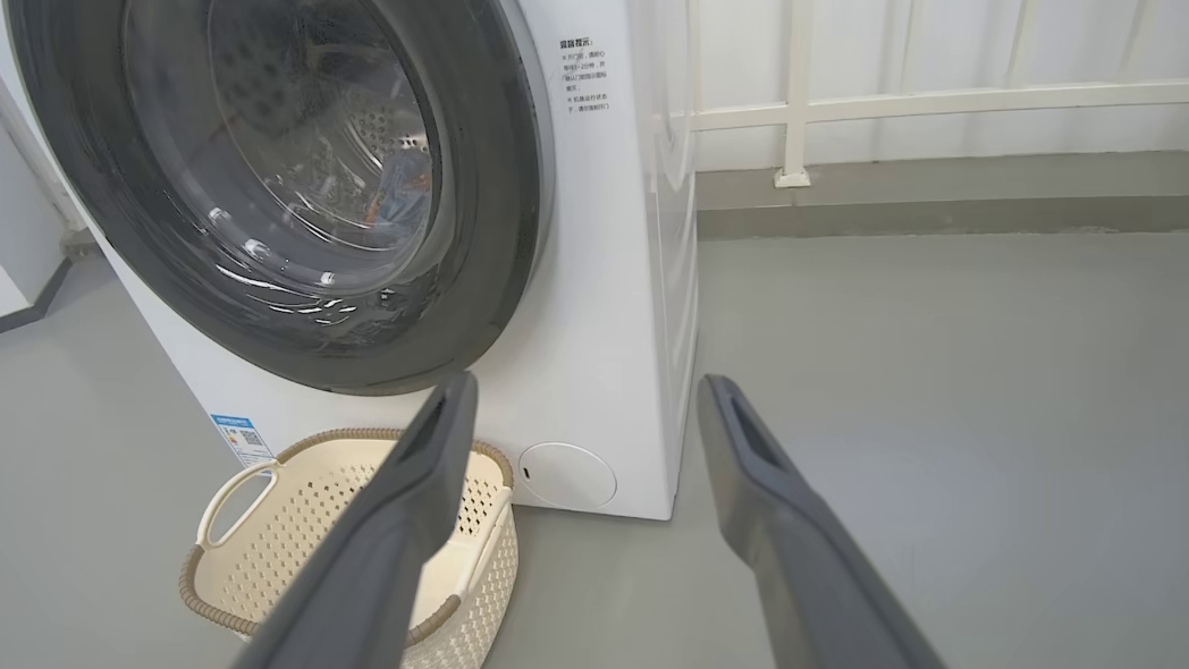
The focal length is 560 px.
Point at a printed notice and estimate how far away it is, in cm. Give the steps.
Location: (583, 57)
Edge pixels: (582, 37), (587, 113)
Span in the image = √((587 − 582)² + (113 − 37)²) = 76 px
True span ≈ 4.6 cm
Distance = focal length × true span ÷ span in the image = 560 × 4.6 ÷ 76 = 33.9 cm
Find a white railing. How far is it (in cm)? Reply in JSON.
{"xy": [895, 102], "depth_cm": 108.9}
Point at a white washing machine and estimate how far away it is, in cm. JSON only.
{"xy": [386, 19], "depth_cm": 34.7}
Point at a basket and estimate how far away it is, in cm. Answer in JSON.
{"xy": [239, 567], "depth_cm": 53.3}
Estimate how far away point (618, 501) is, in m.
0.577
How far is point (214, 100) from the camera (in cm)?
51.7
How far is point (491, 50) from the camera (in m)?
0.320
